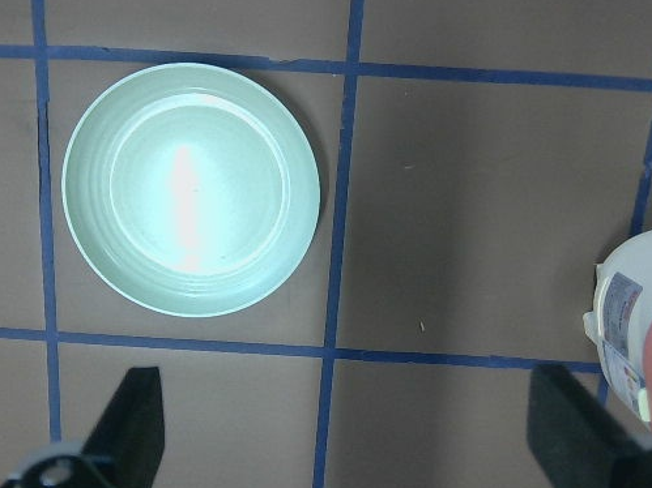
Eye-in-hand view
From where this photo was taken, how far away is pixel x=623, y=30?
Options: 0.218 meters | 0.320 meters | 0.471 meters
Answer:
0.471 meters
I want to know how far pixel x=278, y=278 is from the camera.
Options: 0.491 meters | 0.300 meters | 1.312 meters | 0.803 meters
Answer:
0.491 meters
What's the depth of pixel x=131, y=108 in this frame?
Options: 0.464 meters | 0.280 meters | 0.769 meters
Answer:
0.464 meters
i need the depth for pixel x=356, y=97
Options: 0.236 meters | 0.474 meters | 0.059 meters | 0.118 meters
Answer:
0.474 meters
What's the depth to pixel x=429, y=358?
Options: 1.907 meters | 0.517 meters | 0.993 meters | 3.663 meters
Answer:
0.517 meters
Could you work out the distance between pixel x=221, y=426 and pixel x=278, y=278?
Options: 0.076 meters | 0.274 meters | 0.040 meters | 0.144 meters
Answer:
0.144 meters
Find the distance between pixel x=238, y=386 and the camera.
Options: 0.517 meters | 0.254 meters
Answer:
0.517 meters
